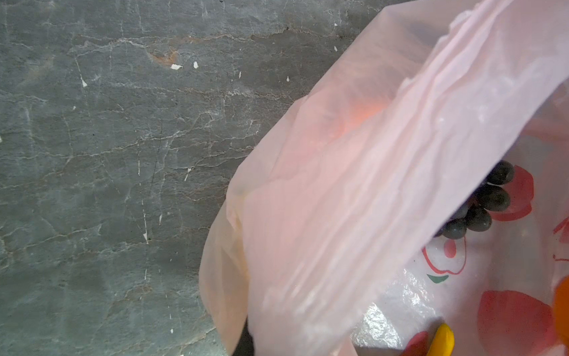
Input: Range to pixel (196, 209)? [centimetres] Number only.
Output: 15.1
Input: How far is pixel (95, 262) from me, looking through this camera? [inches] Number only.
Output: 5.2
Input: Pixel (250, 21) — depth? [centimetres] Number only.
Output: 18.1
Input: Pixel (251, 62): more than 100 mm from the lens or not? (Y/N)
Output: Y
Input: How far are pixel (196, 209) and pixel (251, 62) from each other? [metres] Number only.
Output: 0.115
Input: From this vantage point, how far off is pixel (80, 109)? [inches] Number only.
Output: 5.5
